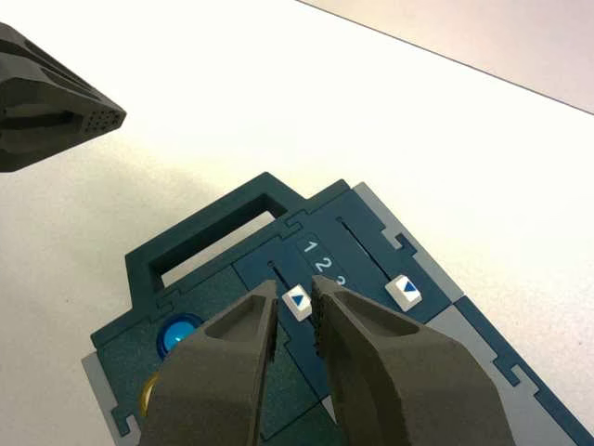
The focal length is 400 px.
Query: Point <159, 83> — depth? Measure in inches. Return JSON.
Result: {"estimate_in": 17.0}
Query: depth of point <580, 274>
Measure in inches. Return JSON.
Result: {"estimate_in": 13.4}
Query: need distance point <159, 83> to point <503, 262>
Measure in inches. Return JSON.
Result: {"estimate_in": 15.4}
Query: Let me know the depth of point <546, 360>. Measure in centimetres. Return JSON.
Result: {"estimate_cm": 31.3}
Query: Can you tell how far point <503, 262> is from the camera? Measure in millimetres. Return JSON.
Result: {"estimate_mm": 345}
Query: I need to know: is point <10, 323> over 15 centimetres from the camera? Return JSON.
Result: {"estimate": true}
